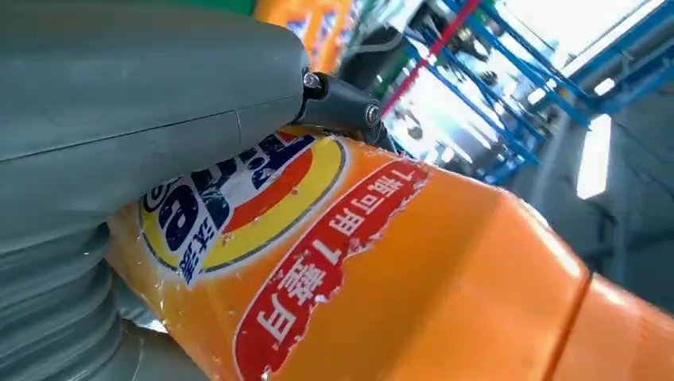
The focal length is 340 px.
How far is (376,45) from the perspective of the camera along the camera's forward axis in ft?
2.997

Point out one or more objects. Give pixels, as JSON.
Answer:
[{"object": "label", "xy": [317, 262]}]
